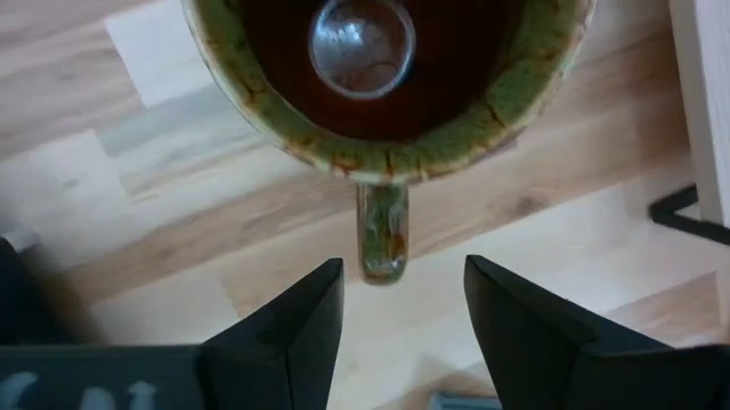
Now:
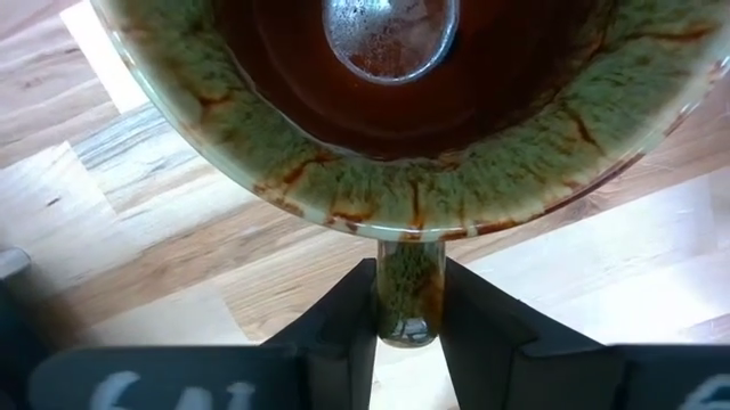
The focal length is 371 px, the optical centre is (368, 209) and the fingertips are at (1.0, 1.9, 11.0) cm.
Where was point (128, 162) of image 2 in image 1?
[146, 151]
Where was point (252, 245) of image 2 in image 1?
[254, 229]
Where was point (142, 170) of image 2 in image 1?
[157, 158]
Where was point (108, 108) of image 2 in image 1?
[134, 103]
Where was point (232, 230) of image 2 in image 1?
[237, 215]
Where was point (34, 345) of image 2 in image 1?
[38, 316]
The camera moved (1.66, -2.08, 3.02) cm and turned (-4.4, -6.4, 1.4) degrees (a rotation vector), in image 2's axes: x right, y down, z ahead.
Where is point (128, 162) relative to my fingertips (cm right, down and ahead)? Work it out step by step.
Same point in image 1: (146, 151)
Lens distortion: small
With the camera's turn undone = (146, 151) rotated by (4.4, 6.4, -1.4) degrees = (195, 130)
Parallax in x = 195 - 128 = 67 px
Pixels from centre = 195 - 368 = -173 px
Depth = (focal length * move right - pixels from centre * move ahead) / parallax = (371 * 1.66 - (-173) * 3.02) / 67 = (615.86 - (-522.46)) / 67 = 1138.32 / 67 = 17.0 cm
Right of the camera: about -11.2 cm
Down from the camera: about -2.2 cm
Offset = (right, down, depth) - fingertips = (-11.2, -2.2, 17.0) - (1.0, 1.9, 11.0) = (-12.2, -4.1, 6.0) cm
Would closing now pinch that exact spot? no
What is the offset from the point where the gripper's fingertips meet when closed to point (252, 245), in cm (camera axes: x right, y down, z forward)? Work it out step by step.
Same point in image 1: (254, 229)
Lens distortion: small
With the camera's turn undone = (254, 229) rotated by (4.4, 6.4, -1.4) degrees = (298, 203)
Parallax in x = 298 - 252 = 46 px
Pixels from centre = 298 - 368 = -70 px
Depth = (focal length * move right - pixels from centre * move ahead) / parallax = (371 * 1.66 - (-70) * 3.02) / 46 = (615.86 - (-211.4)) / 46 = 827.26 / 46 = 18.0 cm
Right of the camera = (x - centre x) * depth / focal length = (252 - 368) * 18.0 / 371 = -5.6 cm
Down from the camera = (y - centre y) * depth / focal length = (245 - 209) * 18.0 / 371 = 1.7 cm
Offset = (right, down, depth) - fingertips = (-5.6, 1.7, 18.0) - (1.0, 1.9, 11.0) = (-6.6, -0.2, 7.0) cm
Would closing now pinch that exact spot? no
